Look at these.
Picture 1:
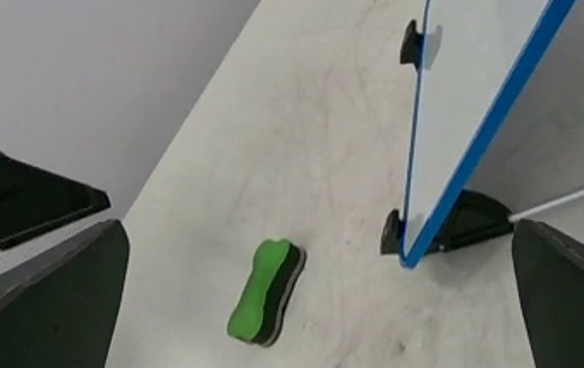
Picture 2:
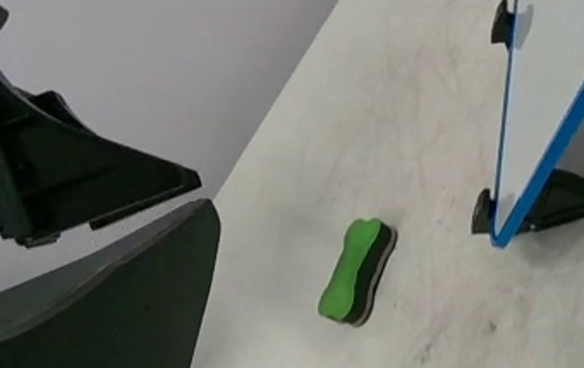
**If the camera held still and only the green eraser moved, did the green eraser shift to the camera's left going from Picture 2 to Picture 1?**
yes

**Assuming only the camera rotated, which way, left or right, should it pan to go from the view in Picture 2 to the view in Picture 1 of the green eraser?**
right

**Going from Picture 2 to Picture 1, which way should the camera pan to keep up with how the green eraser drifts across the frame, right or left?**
left

